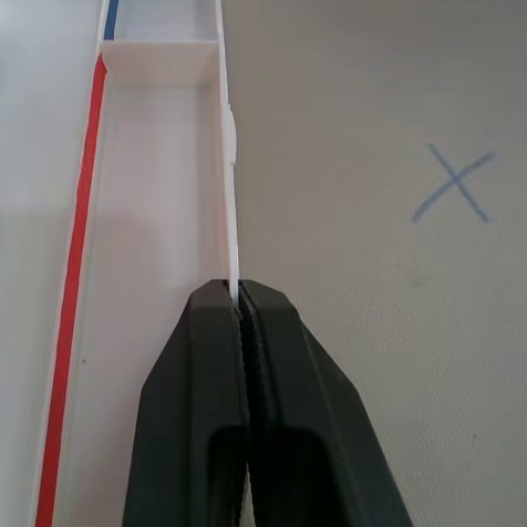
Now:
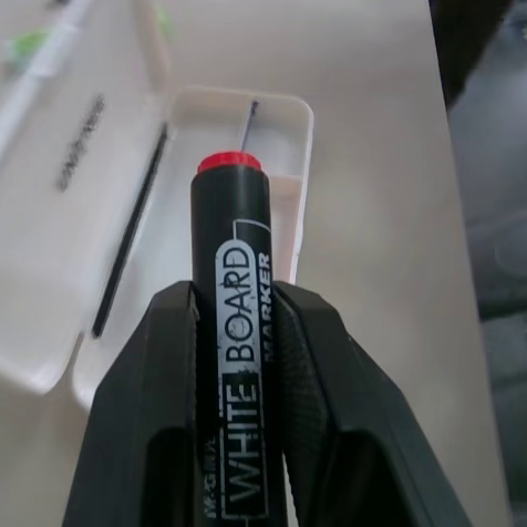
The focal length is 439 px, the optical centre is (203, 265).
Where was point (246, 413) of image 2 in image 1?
moved
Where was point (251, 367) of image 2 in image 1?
moved
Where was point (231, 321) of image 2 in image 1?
moved
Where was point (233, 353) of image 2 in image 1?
moved
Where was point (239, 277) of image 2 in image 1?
moved
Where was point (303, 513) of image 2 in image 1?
on the gripper
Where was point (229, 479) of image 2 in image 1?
moved
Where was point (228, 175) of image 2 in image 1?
moved
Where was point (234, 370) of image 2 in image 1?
moved
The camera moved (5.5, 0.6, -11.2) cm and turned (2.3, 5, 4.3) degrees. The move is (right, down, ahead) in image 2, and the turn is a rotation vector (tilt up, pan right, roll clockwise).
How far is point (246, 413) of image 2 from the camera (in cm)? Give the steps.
In image 1: it moved, so can't triangulate
Estimated depth ≈ 7.8 cm
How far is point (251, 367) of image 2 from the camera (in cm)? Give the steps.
In image 1: it moved, so can't triangulate
Estimated depth ≈ 8.1 cm
